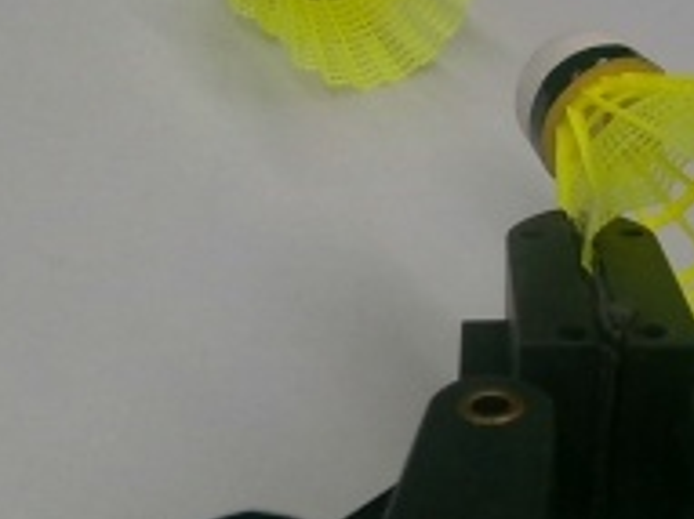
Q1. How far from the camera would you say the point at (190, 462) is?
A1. About 16.8 cm

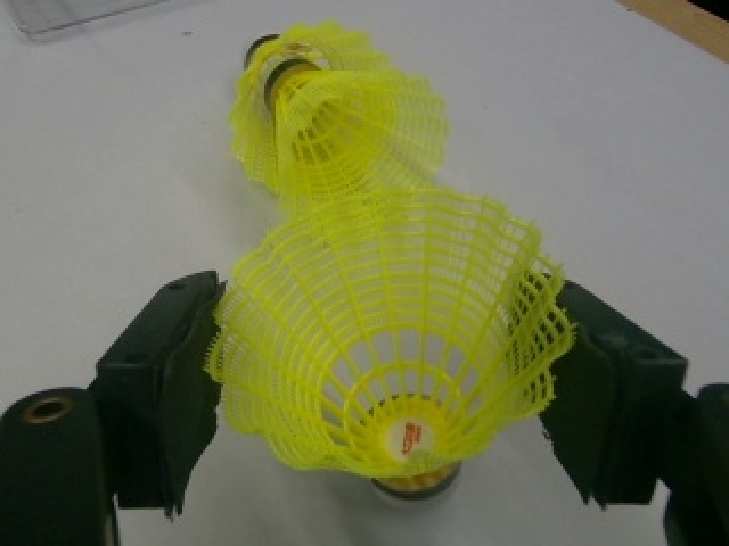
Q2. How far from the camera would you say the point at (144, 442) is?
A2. About 6.6 cm

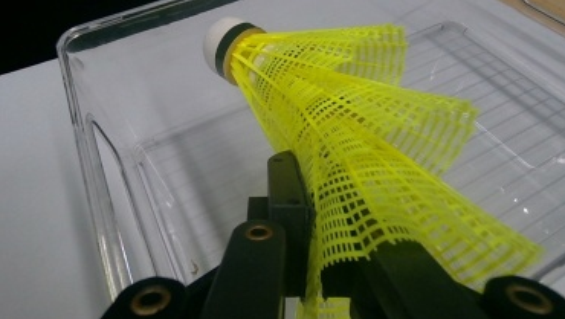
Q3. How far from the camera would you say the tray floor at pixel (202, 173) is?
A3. About 18.4 cm

